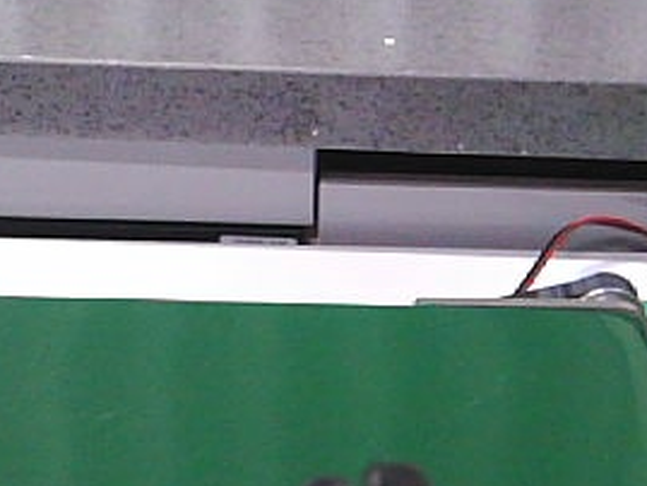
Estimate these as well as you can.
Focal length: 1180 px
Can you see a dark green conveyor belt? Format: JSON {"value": true}
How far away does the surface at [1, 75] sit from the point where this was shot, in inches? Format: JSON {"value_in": 21.3}
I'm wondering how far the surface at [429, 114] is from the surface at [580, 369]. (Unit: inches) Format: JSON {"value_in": 8.1}
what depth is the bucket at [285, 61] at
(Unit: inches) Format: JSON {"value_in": null}
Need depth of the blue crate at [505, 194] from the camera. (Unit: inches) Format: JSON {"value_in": null}
